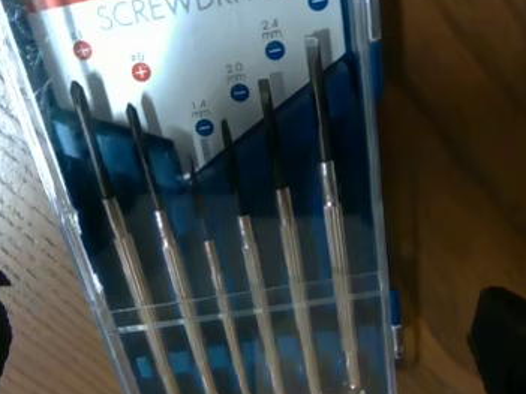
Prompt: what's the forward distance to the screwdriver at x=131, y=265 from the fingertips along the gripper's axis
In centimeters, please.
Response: 3.0 cm

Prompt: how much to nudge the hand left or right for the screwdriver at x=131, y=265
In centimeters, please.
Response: left by 2.7 cm

